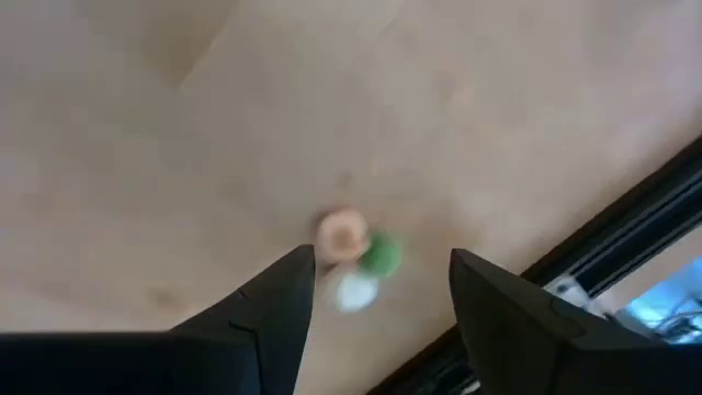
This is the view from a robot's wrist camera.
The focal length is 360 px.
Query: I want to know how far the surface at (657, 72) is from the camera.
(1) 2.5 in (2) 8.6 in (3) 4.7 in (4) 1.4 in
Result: (2) 8.6 in
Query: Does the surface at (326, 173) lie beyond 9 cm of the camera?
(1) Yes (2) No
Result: (1) Yes
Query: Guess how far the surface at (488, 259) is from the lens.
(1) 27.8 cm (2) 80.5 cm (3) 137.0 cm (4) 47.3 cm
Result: (1) 27.8 cm
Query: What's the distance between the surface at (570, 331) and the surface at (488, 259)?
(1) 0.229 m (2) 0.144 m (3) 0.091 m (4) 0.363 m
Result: (1) 0.229 m
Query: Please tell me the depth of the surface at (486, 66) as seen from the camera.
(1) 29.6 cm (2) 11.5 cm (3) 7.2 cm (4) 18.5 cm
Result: (4) 18.5 cm
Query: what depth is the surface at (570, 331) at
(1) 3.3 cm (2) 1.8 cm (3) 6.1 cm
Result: (3) 6.1 cm
